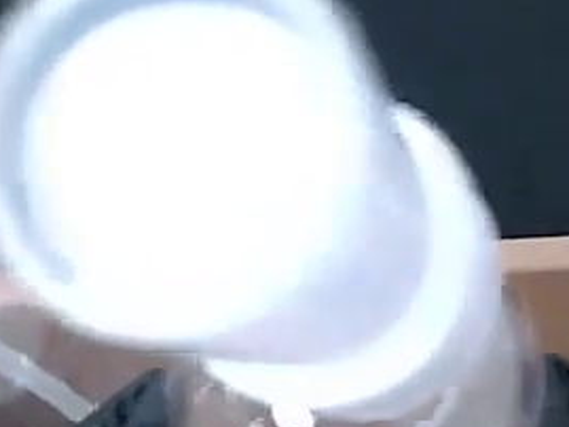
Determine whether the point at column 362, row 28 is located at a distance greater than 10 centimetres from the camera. yes
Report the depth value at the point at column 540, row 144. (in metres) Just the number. 0.207
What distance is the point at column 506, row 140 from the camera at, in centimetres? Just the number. 20.8
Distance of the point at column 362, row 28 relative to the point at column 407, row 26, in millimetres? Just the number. 10
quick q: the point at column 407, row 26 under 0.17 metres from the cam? no
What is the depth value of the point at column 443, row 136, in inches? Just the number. 8.3
